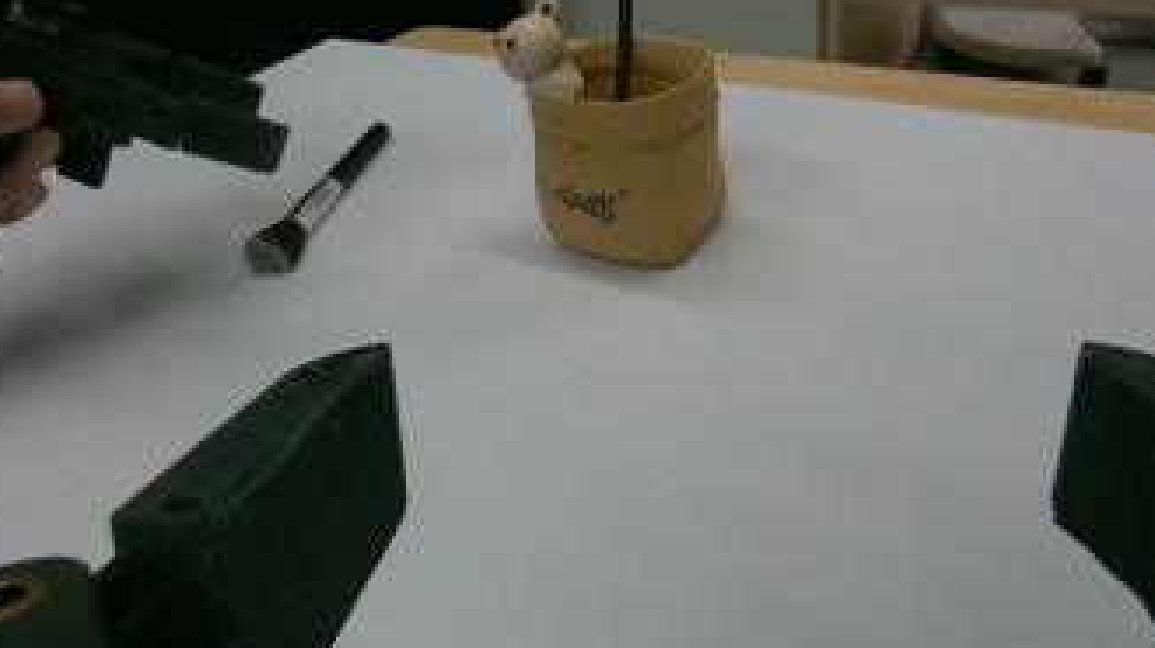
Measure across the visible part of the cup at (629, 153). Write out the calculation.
True span ≈ 7.6 cm
Edge pixels: (538, 159), (720, 149)
Span in the image = √((720 − 538)² + (159 − 149)²) = 182 px
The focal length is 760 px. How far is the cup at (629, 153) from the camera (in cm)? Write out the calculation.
Distance from the camera = focal length × true span / span in the image = 760 × 7.6 / 182 = 31.7 cm
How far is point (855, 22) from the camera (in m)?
1.554
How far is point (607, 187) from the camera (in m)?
0.306
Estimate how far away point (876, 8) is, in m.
1.641
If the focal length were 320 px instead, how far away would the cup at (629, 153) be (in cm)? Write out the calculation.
Distance from the camera = focal length × true span / span in the image = 320 × 7.6 / 182 = 13.4 cm
